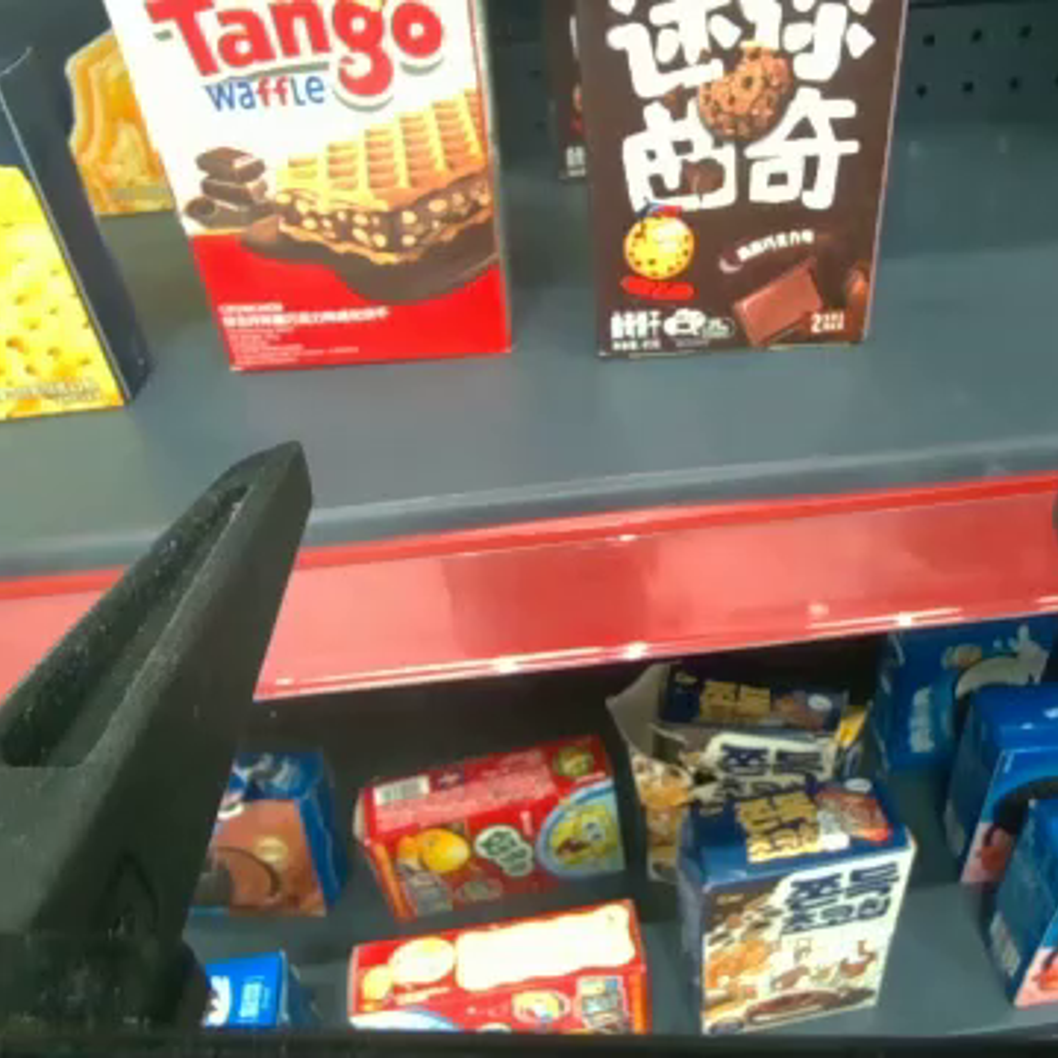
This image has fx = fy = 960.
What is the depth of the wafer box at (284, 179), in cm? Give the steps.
Physical size ≈ 9.9 cm
Opposite edges: (170, 188), (496, 163)
Apparent size = √((496 − 170)² + (188 − 163)²) = 327 px
Depth = focal length × physical size / apparent size = 960 × 9.9 / 327 = 29.1 cm
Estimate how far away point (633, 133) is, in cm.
27.8
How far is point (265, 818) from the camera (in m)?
0.550
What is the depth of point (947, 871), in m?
0.576
